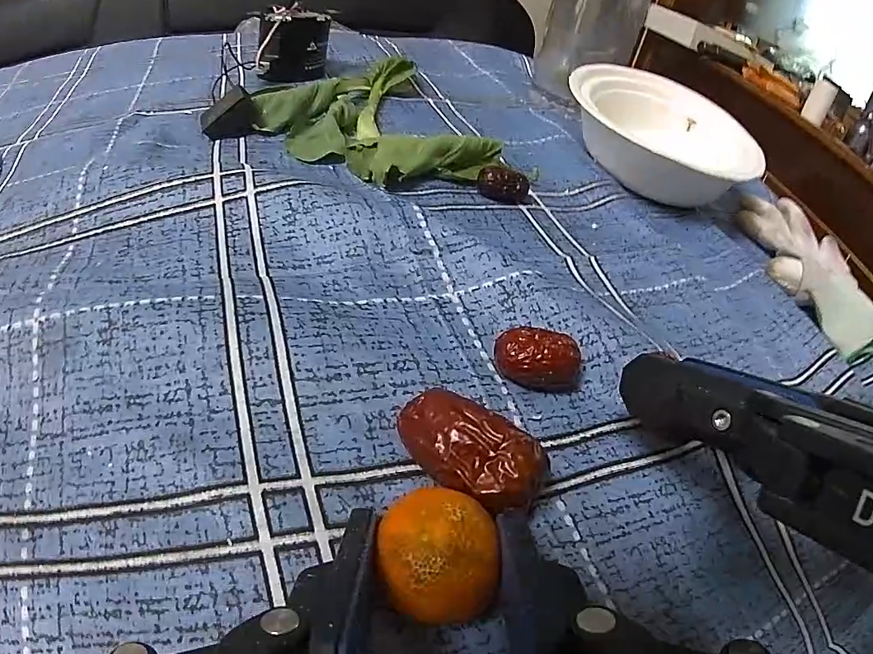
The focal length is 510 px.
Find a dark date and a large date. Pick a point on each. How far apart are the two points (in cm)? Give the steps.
Dark date: pixel (503, 184), depth ≈ 24.5 cm
Large date: pixel (471, 449), depth ≈ 12.9 cm
Offset in the image plane ≈ 12.4 cm
Depth offset = 24.5 - 12.9 = 11.6 cm
Distance = √(offset in the image plane² + depth offset²) = √(12.4² + 11.6²) = 17.0 cm
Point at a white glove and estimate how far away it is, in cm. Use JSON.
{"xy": [824, 278], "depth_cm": 25.5}
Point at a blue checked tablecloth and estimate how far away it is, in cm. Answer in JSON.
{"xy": [127, 365], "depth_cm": 13.9}
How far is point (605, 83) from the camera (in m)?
0.313
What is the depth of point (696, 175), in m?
0.257
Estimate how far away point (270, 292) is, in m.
0.169
